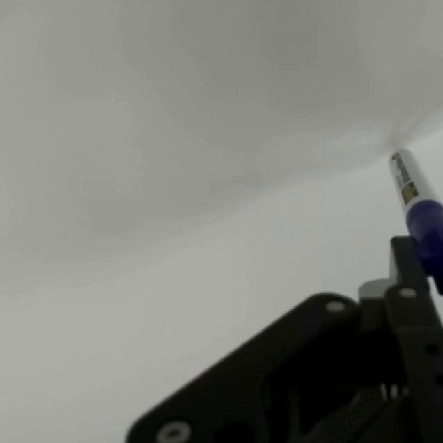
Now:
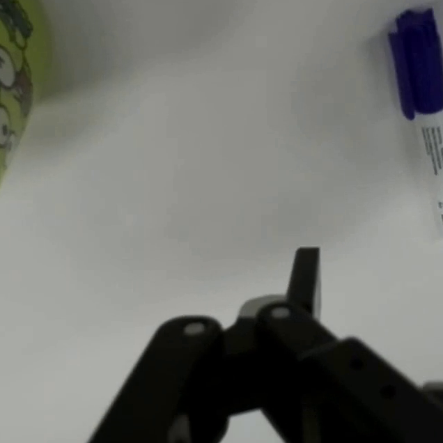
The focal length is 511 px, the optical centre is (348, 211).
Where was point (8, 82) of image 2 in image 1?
out of view
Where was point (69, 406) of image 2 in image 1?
out of view
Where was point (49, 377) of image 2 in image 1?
out of view
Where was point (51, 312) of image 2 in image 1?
out of view
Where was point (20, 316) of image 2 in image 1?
out of view
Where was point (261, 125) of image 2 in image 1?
[162, 27]
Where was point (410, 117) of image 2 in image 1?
moved
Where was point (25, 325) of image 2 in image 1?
out of view
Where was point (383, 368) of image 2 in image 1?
on the gripper
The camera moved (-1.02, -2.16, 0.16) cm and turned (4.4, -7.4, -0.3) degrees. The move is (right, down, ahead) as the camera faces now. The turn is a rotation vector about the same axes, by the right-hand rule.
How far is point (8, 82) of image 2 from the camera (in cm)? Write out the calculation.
Same point in image 1: out of view, so can't triangulate
Estimated depth ≈ 14.5 cm
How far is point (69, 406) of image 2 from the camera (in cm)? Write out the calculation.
Same point in image 1: out of view, so can't triangulate
Estimated depth ≈ 38.0 cm
